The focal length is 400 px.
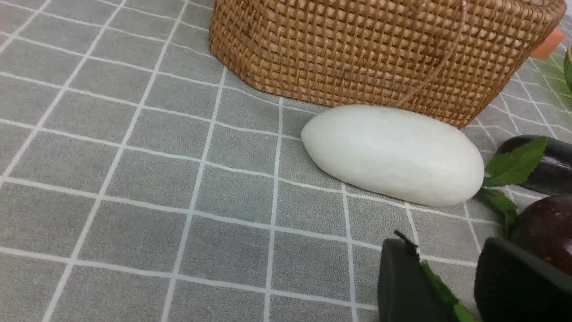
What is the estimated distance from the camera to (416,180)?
262mm

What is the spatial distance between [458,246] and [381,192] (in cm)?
6.1

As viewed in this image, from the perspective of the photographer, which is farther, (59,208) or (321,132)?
(321,132)

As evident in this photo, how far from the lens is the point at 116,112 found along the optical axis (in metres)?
0.263

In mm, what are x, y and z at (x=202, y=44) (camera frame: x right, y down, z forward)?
(-74, -104, 347)

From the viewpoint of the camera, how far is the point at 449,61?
0.311 m

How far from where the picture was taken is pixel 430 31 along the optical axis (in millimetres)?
294

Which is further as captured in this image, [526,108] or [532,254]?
[526,108]

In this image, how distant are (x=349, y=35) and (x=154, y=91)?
0.478ft

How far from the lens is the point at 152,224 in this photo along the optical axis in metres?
0.215

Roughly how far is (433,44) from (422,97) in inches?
1.89

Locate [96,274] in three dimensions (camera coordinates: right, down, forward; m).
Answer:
(-0.089, 0.050, 0.188)

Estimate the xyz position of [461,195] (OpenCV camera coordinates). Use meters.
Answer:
(0.117, 0.020, 0.274)

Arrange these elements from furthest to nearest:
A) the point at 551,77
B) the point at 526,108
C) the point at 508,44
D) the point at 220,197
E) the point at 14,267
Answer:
1. the point at 551,77
2. the point at 526,108
3. the point at 508,44
4. the point at 220,197
5. the point at 14,267

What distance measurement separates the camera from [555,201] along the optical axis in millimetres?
262

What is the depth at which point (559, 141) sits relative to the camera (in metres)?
0.341

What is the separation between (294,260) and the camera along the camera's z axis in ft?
0.741

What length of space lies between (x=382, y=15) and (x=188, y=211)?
0.188 meters

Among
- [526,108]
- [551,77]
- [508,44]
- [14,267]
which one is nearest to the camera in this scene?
[14,267]

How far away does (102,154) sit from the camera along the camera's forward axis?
0.777ft

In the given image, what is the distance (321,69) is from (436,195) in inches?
4.99

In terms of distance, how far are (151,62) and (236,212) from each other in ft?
0.487

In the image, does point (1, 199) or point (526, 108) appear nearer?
point (1, 199)
